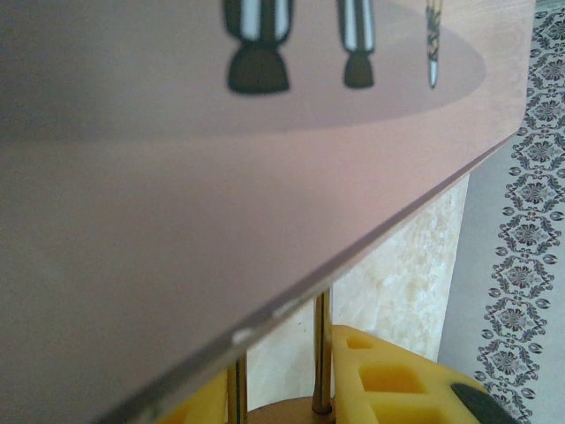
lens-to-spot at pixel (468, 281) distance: 51 cm.
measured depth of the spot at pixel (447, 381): 6 cm.
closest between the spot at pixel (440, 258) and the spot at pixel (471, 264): The spot at pixel (440, 258).
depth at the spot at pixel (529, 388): 45 cm.
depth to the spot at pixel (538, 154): 49 cm.
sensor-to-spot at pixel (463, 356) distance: 50 cm.
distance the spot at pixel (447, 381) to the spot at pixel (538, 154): 56 cm.
